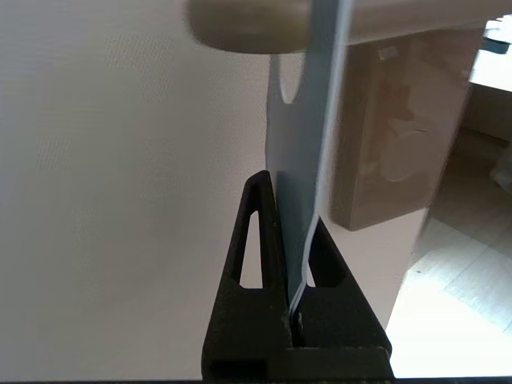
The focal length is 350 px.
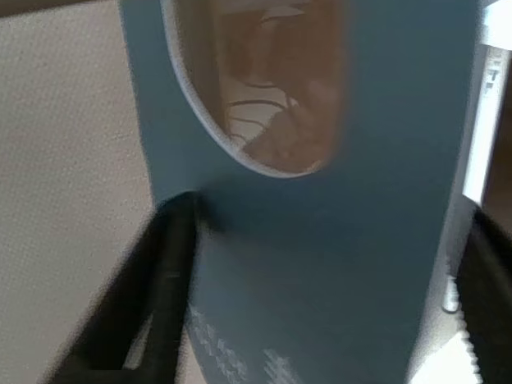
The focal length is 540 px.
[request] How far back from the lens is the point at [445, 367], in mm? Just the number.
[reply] 1195
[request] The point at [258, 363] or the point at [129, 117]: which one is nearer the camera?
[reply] point at [258, 363]
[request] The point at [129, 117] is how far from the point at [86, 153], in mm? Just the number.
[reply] 16
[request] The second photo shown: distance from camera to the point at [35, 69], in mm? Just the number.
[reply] 142
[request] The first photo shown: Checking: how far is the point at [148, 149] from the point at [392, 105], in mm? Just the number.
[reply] 131
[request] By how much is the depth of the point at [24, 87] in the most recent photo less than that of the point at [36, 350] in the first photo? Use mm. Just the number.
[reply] 58
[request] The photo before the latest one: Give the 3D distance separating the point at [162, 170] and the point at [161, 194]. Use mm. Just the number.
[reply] 14
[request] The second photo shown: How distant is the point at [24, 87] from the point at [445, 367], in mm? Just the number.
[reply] 1242
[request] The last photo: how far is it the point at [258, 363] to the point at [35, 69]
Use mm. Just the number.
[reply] 95
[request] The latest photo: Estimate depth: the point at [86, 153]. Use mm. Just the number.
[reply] 159
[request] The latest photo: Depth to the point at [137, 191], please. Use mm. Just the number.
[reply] 174
